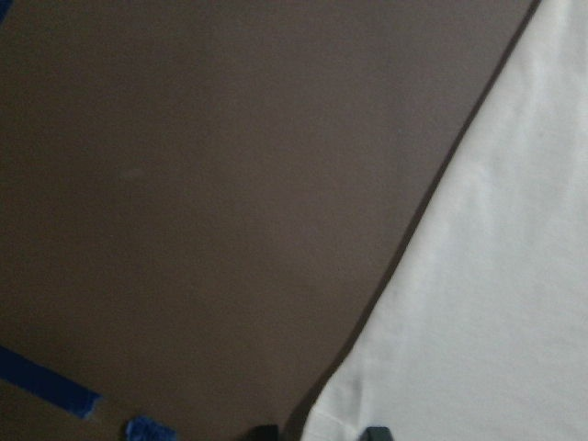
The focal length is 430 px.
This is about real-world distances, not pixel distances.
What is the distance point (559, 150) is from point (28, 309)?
0.195 m

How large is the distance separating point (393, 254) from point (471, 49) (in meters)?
0.079

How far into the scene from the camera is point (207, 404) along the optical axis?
0.486ft

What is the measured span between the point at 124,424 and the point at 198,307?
0.155 feet

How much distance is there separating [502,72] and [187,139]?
0.115 m

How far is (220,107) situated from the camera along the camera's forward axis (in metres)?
0.148

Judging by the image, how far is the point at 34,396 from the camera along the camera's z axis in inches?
5.69

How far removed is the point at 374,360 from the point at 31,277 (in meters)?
0.121

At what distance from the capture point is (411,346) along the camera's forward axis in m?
0.152

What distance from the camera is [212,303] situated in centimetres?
14.8

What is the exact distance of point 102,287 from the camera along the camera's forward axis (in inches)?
5.74

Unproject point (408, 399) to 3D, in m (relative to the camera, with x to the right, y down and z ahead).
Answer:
(0.041, 0.063, 0.152)

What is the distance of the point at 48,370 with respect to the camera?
0.144 m

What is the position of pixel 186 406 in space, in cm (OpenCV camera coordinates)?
(-3.7, 6.3, 14.8)

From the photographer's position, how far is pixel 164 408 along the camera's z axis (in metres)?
0.147

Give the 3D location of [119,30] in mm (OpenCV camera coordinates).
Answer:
(-60, -66, 146)

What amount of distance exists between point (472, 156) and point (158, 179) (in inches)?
4.37

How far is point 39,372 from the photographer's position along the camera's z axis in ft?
0.473
